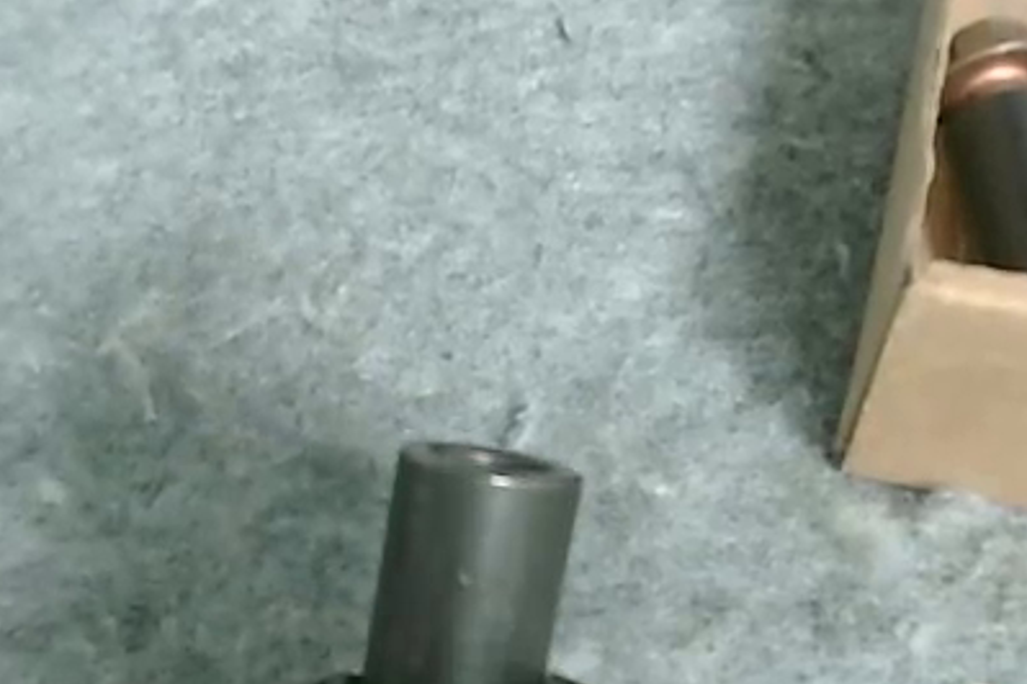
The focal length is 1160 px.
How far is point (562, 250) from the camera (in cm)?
19.9
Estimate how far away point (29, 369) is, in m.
0.20
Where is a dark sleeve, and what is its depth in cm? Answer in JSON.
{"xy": [464, 567], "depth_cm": 11.9}
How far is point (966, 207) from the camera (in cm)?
18.4
